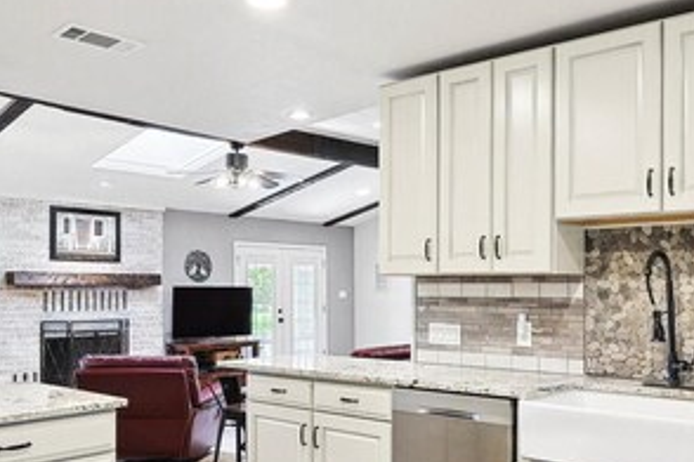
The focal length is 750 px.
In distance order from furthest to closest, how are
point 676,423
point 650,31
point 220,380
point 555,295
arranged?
point 220,380
point 555,295
point 650,31
point 676,423

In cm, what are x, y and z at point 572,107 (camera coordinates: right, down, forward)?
(94, -51, 312)

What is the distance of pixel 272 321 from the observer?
10.4m

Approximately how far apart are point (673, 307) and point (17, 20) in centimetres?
290

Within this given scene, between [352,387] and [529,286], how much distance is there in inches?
38.7

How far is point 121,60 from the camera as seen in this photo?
142 inches

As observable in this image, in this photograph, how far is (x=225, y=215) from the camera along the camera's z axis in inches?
392

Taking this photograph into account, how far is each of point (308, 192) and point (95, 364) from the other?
4562mm

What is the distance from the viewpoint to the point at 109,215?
8745mm

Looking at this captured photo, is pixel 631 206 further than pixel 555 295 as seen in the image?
No

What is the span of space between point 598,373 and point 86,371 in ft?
12.1

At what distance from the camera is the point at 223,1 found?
2922mm

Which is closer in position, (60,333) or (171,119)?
(171,119)

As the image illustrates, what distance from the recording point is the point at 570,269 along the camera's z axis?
10.7ft

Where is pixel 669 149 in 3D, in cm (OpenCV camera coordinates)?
(123, -31, 283)

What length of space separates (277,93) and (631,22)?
1.87 metres

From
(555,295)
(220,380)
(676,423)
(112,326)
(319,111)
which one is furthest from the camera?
(112,326)

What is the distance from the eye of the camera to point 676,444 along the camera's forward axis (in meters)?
2.34

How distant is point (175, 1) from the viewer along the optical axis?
292cm

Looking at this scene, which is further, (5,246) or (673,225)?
(5,246)

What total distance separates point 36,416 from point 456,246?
1.93 meters

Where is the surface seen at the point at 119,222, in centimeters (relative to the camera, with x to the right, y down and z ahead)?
(-263, -8, 881)

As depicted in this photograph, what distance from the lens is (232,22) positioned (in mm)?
3126
